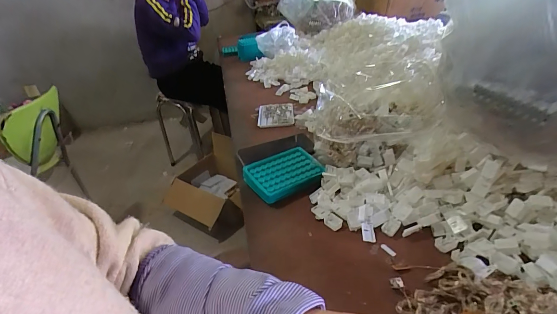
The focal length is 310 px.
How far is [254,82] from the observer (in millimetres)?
1170

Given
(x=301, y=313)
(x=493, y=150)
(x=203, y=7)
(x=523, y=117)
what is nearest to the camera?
(x=301, y=313)

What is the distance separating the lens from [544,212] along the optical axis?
0.445 m

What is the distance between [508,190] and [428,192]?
117 mm

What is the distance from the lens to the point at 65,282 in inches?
8.46

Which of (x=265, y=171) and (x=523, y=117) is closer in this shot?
(x=523, y=117)

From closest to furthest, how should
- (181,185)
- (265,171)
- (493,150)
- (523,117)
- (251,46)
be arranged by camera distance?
(523,117) < (493,150) < (265,171) < (251,46) < (181,185)

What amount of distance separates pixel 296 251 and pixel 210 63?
172.7 centimetres

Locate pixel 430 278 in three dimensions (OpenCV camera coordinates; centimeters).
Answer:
(19.0, 15.1, 39.4)

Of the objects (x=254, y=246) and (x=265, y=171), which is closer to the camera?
(x=254, y=246)

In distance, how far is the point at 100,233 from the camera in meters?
0.315

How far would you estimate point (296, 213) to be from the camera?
0.531m

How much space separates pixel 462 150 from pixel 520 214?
117 mm

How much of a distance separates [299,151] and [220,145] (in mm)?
1246

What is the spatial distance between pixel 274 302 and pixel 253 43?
1.276m

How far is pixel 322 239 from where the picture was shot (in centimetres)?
47.9

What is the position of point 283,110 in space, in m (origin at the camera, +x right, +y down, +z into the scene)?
(0.013, -0.132, 0.886)

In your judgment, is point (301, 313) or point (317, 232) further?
point (317, 232)

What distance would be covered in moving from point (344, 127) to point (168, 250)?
0.372 meters

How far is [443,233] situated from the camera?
1.506ft

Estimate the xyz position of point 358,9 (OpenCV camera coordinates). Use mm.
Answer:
(486, -895, 1912)

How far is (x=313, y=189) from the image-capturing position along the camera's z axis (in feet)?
1.838

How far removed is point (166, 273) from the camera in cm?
32.2
